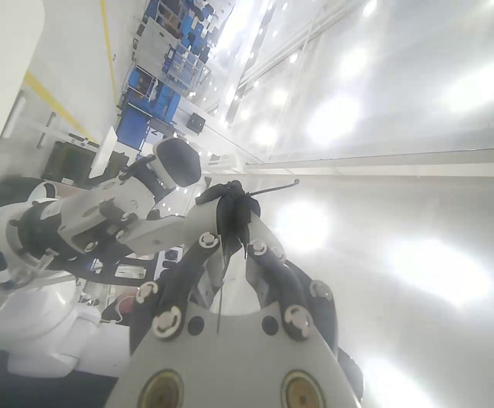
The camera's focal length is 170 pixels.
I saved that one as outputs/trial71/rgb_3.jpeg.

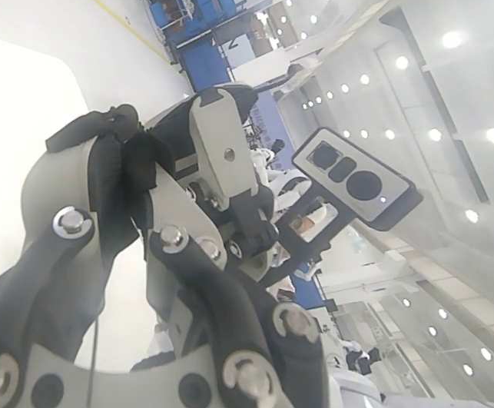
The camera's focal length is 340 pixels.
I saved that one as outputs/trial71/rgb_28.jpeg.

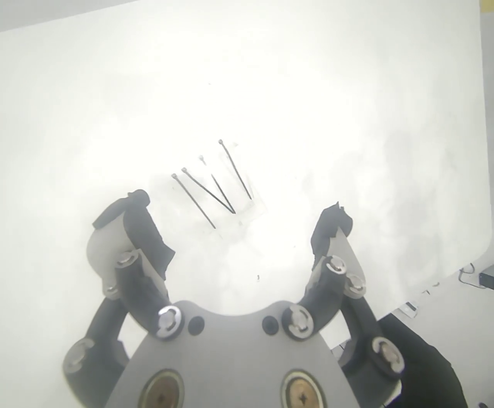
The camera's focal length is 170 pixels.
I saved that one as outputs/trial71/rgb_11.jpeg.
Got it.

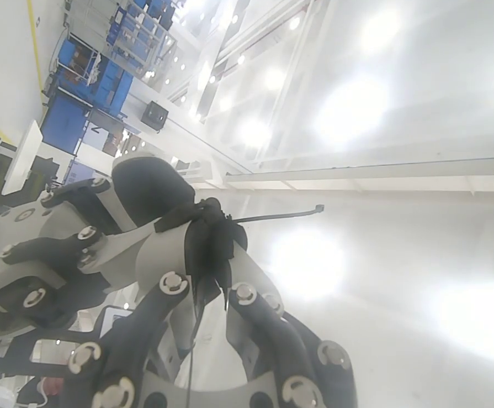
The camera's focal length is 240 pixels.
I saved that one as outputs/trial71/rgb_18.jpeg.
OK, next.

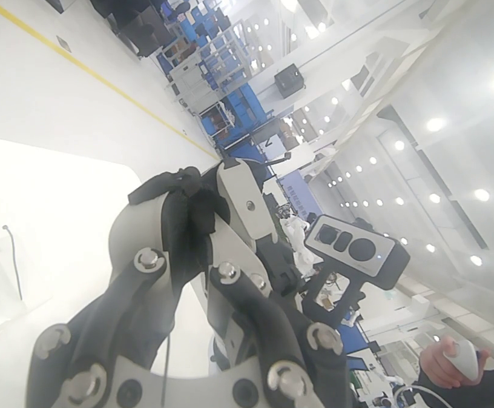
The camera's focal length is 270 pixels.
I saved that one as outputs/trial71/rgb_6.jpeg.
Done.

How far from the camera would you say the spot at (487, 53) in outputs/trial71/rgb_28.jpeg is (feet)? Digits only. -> 17.1
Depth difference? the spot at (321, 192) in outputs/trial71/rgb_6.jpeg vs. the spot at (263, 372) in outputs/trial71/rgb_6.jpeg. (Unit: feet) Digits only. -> 24.4
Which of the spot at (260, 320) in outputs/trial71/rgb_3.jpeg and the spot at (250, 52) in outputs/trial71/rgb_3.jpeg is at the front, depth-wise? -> spot at (260, 320) in outputs/trial71/rgb_3.jpeg
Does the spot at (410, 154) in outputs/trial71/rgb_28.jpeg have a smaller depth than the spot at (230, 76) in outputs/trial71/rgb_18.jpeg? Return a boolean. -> False
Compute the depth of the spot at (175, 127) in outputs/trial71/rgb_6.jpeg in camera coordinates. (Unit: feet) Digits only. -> 13.8
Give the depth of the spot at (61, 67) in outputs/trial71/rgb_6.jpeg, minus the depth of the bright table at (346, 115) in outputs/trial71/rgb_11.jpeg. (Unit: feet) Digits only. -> 5.4
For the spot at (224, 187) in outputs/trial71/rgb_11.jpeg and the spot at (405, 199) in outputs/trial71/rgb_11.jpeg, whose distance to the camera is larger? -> spot at (405, 199) in outputs/trial71/rgb_11.jpeg
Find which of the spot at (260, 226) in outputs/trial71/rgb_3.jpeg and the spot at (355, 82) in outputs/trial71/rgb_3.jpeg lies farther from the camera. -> spot at (355, 82) in outputs/trial71/rgb_3.jpeg
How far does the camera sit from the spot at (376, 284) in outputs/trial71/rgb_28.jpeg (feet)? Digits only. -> 25.3
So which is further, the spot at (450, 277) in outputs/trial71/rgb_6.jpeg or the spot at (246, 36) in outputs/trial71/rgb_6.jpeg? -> spot at (450, 277) in outputs/trial71/rgb_6.jpeg
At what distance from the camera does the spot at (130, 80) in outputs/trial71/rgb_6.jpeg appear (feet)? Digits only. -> 10.8
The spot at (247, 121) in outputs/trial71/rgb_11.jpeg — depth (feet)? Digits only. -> 0.8
